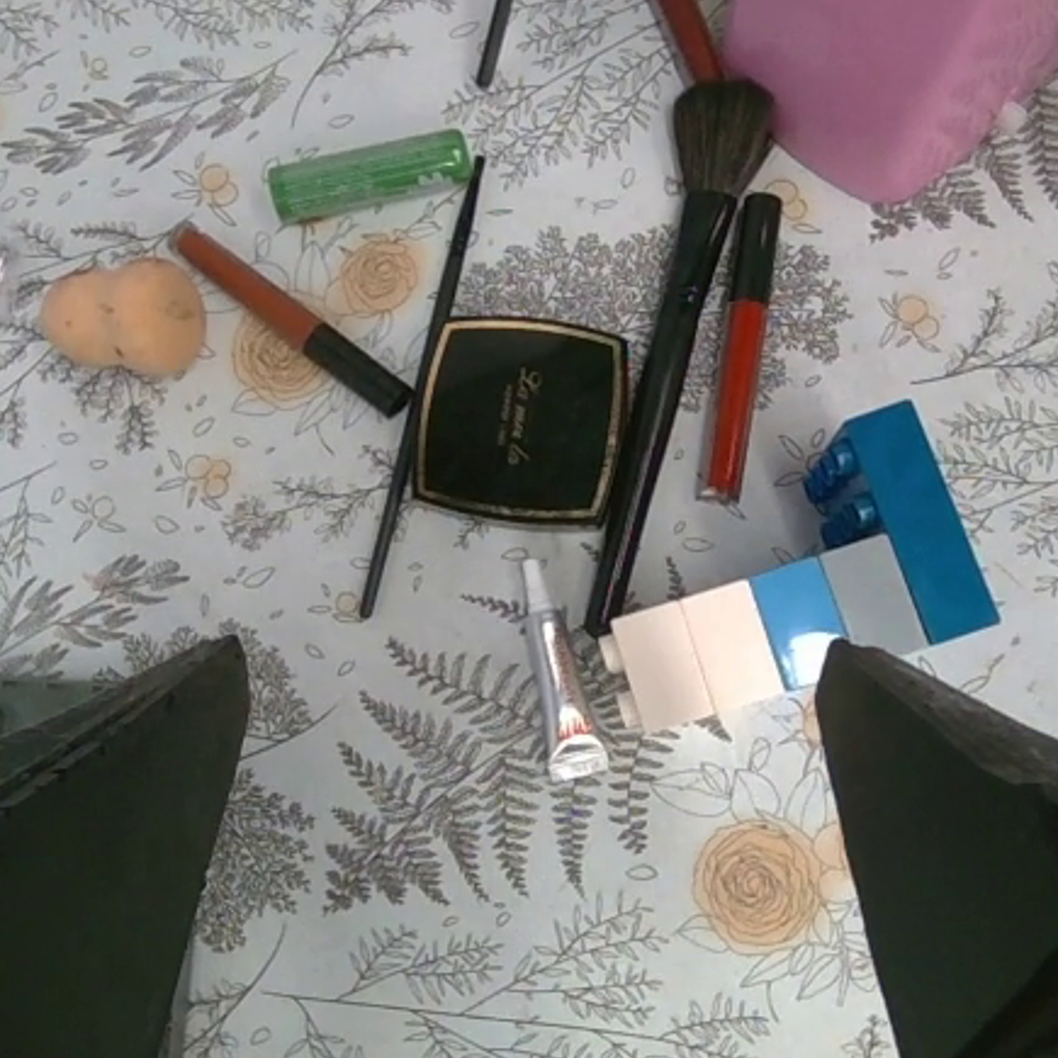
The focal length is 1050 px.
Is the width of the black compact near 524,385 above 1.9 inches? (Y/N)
Y
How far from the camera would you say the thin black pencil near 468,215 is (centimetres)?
About 36.2 centimetres
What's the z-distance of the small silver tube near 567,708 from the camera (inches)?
About 13.0 inches
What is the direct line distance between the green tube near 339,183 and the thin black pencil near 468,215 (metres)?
About 0.045 metres
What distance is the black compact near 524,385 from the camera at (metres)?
About 0.335 metres
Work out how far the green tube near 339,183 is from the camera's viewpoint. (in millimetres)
About 355 millimetres
